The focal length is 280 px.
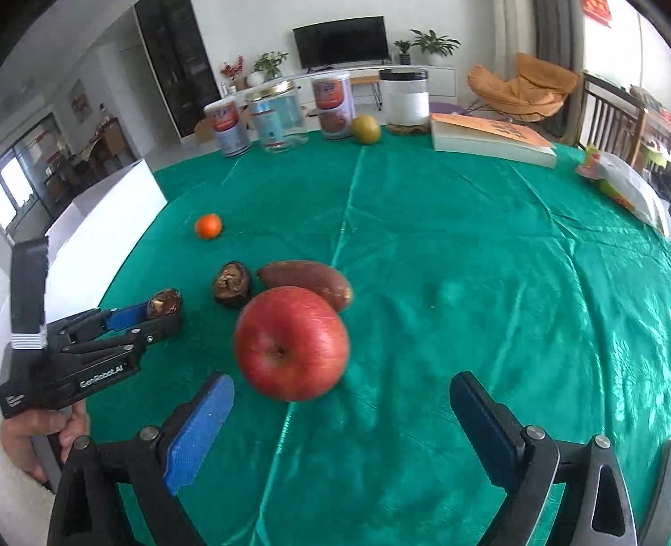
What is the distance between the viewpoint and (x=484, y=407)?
7.5 centimetres

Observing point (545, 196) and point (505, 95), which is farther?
point (505, 95)

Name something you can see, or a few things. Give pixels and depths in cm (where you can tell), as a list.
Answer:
- green tablecloth (470, 258): 22.2 cm
- white box (108, 200)
- red apple (291, 343): 13.1 cm
- book (492, 137): 33.4 cm

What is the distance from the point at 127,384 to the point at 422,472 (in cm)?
25.9

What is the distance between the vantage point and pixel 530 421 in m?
0.125

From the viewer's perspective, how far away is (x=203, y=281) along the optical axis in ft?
0.853

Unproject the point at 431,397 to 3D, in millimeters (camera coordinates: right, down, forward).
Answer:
(60, 77, 153)

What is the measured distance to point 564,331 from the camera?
6.21 inches

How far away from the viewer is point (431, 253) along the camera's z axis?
233 mm

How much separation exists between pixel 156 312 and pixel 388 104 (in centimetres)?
44.5

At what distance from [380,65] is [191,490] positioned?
2.965m

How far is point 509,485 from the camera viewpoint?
49 mm

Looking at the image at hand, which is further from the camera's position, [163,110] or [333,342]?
[163,110]

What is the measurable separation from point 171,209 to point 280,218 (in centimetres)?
23.9

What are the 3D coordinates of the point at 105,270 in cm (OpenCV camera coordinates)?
(-33.8, -1.3, 30.0)

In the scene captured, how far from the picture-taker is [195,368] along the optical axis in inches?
7.66

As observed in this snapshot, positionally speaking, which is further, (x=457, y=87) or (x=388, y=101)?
(x=457, y=87)

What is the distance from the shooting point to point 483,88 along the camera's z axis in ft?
4.270
